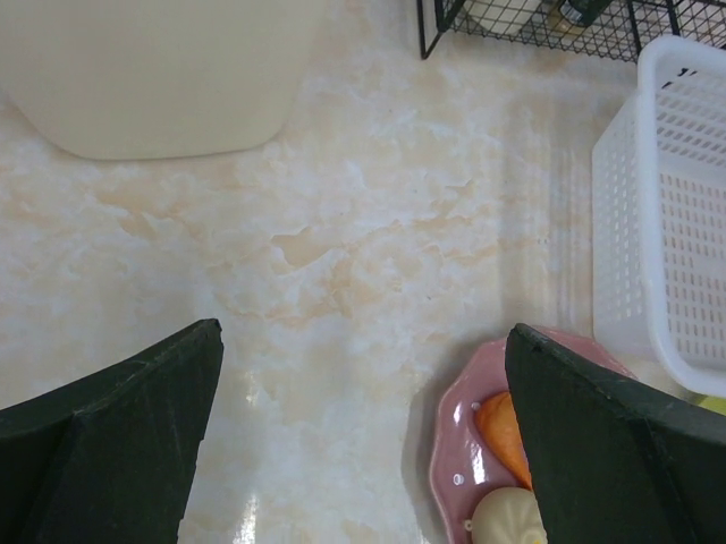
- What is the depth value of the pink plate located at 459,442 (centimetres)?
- about 35.0 centimetres
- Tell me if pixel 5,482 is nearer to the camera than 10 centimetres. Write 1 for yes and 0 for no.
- 1
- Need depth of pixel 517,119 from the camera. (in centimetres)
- about 44.5 centimetres
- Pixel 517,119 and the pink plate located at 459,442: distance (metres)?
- about 0.287 metres
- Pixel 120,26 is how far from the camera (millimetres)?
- about 205 millimetres
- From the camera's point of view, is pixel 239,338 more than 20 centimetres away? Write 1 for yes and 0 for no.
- 1
